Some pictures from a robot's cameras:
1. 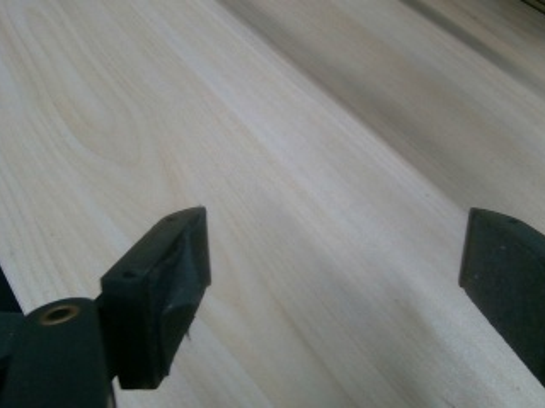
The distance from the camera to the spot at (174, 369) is 126 mm.
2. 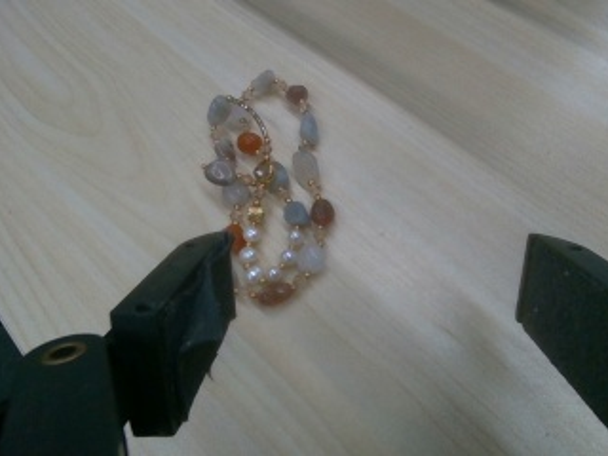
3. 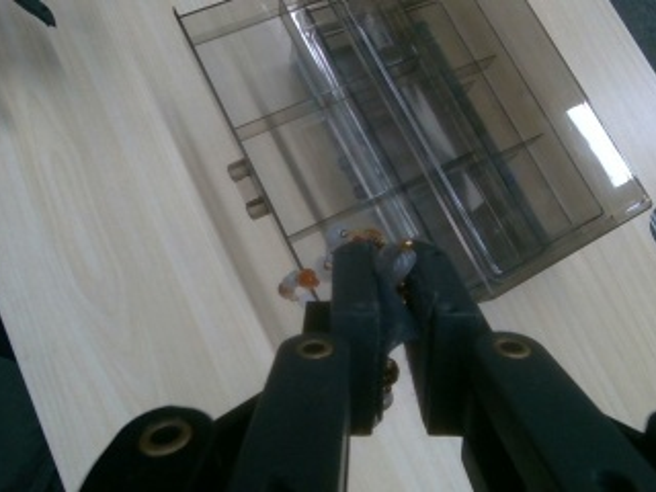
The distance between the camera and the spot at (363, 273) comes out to 96 mm.
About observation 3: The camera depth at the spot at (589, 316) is 359 mm.
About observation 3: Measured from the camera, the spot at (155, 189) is 330 mm away.
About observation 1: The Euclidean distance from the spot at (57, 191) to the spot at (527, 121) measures 201 mm.
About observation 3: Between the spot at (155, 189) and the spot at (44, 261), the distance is 87 mm.
